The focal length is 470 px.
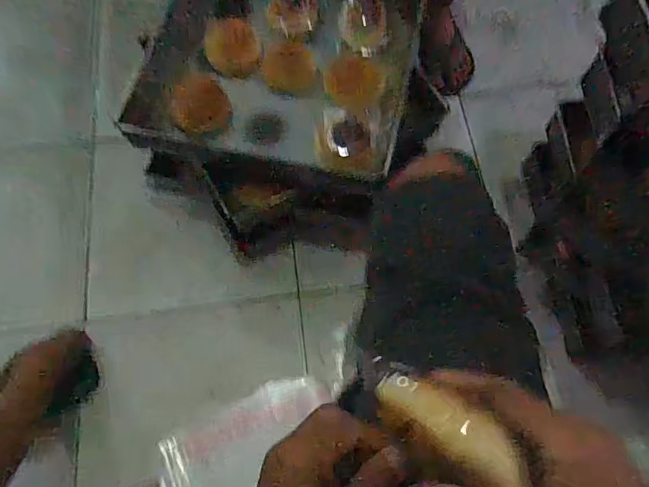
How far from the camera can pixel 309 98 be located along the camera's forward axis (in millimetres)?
864

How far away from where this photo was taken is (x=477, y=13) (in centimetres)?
102.4

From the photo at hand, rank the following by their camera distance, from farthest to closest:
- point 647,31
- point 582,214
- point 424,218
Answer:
point 424,218 → point 582,214 → point 647,31

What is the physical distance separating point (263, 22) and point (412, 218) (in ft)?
1.46

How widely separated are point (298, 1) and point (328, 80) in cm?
15.2

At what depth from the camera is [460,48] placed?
3.459 ft

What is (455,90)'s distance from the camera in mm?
1082

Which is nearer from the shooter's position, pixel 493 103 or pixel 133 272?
pixel 133 272

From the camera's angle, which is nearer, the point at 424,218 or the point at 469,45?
the point at 424,218

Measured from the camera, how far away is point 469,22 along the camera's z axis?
40.89 inches

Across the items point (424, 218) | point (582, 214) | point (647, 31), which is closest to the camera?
point (647, 31)

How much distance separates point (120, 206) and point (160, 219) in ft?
0.24

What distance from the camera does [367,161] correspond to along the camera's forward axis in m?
0.80

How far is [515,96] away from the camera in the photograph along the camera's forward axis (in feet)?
3.41

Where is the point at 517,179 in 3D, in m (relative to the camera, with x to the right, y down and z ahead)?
(0.424, -0.140, 1.039)

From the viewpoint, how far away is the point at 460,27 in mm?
1047

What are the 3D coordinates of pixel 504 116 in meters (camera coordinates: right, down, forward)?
(0.400, -0.281, 1.050)

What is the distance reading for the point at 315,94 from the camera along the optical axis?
0.86 metres

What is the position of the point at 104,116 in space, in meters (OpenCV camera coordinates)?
(-0.387, -0.222, 0.831)

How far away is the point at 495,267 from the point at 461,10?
61.8 centimetres

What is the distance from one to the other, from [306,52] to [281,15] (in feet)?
0.26

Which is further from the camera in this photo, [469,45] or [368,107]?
[469,45]

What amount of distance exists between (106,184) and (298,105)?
14.87 inches
